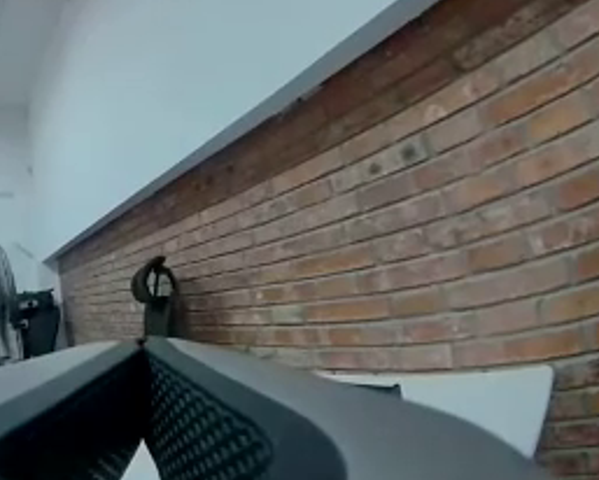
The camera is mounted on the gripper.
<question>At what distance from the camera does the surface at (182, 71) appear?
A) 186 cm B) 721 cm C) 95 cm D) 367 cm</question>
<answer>C) 95 cm</answer>
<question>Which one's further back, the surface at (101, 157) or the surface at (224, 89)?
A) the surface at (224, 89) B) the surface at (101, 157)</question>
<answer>B) the surface at (101, 157)</answer>
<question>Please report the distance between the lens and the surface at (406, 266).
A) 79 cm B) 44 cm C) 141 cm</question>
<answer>A) 79 cm</answer>
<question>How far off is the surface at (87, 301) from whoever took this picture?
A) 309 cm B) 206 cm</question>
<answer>B) 206 cm</answer>
